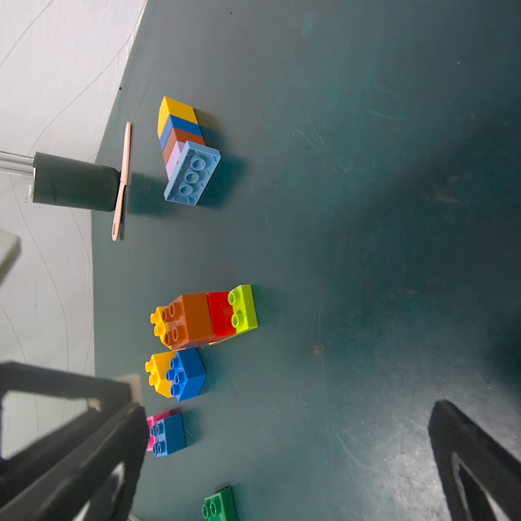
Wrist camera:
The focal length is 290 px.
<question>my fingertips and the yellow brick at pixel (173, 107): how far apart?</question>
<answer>approx 30.3 centimeters</answer>
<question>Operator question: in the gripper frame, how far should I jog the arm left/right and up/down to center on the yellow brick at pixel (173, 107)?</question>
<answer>left 11.3 centimeters and up 8.3 centimeters</answer>
